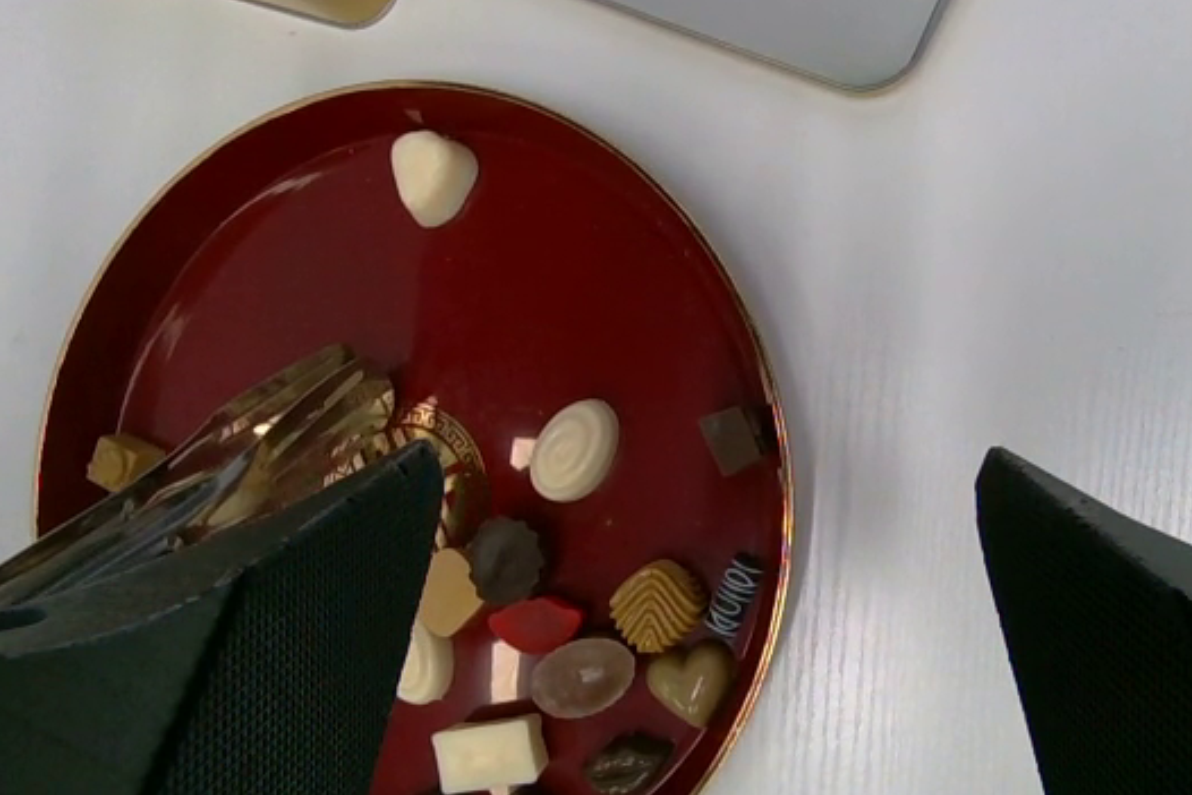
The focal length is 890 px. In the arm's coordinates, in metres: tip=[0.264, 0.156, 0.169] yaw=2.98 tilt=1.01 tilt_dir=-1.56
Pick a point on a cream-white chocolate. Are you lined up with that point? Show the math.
Cream-white chocolate: pixel (433, 171)
Spot straight below the gripper: (833, 466)
Gap right in the image ≈ -0.142 m
Gap up in the image ≈ 0.106 m
Image right, in the arm's axes = (cos(yaw), sin(yaw)) = (cos(2.98), sin(2.98)) = (-0.987, 0.161)
Image up, in the arm's axes = (-sin(yaw), cos(yaw)) = (-0.161, -0.987)
Move = gap right × image right + gap up × image up = -0.142 × (-0.987, 0.161) + 0.106 × (-0.161, -0.987) = (0.123, -0.127) m
New position = tip + move = (0.264, 0.156) + (0.123, -0.127) = (0.387, 0.029) m
Distance to move = √(0.123² + (-0.127)²) = 0.177 m
Lined up (within 0.02 m)? 0.177 ≥ 0.02, so no
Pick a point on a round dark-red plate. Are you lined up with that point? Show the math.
Round dark-red plate: pixel (569, 286)
Spot straight below the gripper: (833, 466)
Gap right in the image ≈ -0.095 m
Gap up in the image ≈ 0.065 m
Image right, in the arm's axes = (cos(yaw), sin(yaw)) = (cos(2.98), sin(2.98)) = (-0.987, 0.161)
Image up, in the arm's axes = (-sin(yaw), cos(yaw)) = (-0.161, -0.987)
Move = gap right × image right + gap up × image up = -0.095 × (-0.987, 0.161) + 0.065 × (-0.161, -0.987) = (0.083, -0.079) m
New position = tip + move = (0.264, 0.156) + (0.083, -0.079) = (0.347, 0.077) m
Distance to move = √(0.083² + (-0.079)²) = 0.115 m
Lined up (within 0.02 m)? 0.115 ≥ 0.02, so no
